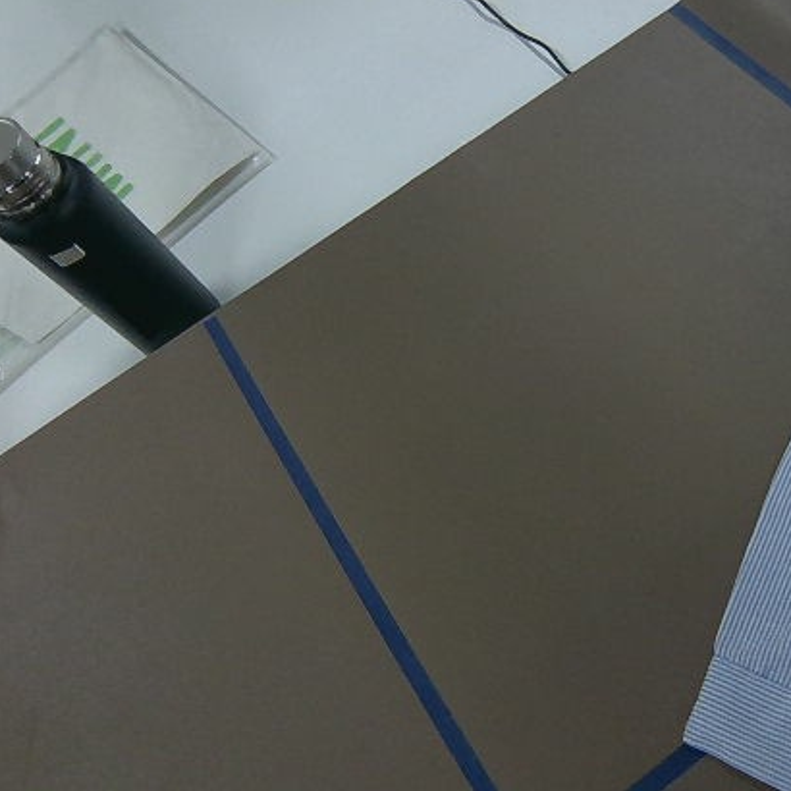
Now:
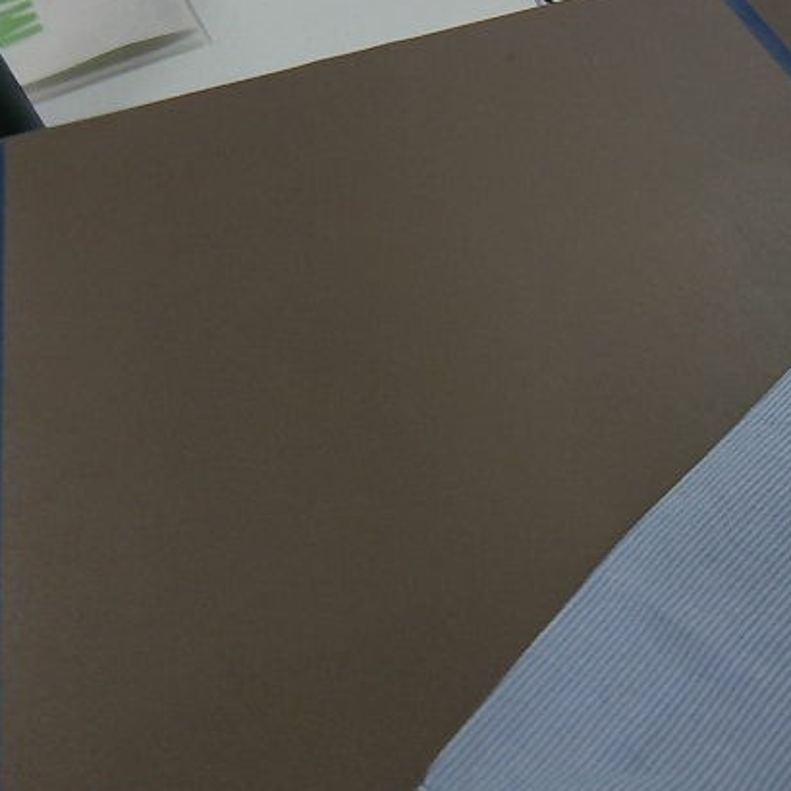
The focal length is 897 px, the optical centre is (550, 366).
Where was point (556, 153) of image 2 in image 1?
[624, 207]
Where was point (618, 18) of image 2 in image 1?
[625, 76]
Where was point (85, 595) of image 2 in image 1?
[454, 611]
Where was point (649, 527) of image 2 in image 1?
[789, 462]
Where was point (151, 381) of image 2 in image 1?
[422, 462]
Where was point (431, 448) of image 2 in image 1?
[629, 452]
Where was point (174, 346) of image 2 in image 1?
[425, 433]
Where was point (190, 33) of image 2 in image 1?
[256, 156]
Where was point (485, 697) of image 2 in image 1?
[728, 596]
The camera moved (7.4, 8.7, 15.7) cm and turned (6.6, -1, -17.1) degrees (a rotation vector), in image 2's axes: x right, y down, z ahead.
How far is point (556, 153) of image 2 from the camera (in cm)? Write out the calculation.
In image 1: (624, 207)
Lens distortion: small
Corrected for the turn = (624, 207) rotated by (-6.6, 1, 17.1) degrees = (666, 341)
Disparity in y = 341 − 153 = 188 px
Pixels from centre = 341 − 366 = -25 px
Depth = (focal length × move down − pixels from centre × move ahead) ÷ disparity = (897 × 8.7 − (-25) × 15.7) ÷ 188 = (7803.9 − (-392.5)) ÷ 188 = 8196.4 ÷ 188 = 43.6 cm
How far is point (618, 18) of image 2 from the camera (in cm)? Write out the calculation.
In image 1: (625, 76)
Lens distortion: small
Corrected for the turn = (625, 76) rotated by (-6.6, 1, 17.1) degrees = (703, 220)
Disparity in y = 220 − 18 = 202 px
Pixels from centre = 220 − 366 = -146 px
Depth = (focal length × move down − pixels from centre × move ahead) ÷ disparity = (897 × 8.7 − (-146) × 15.7) ÷ 202 = (7803.9 − (-2292.2)) ÷ 202 = 10096.1 ÷ 202 = 50.0 cm
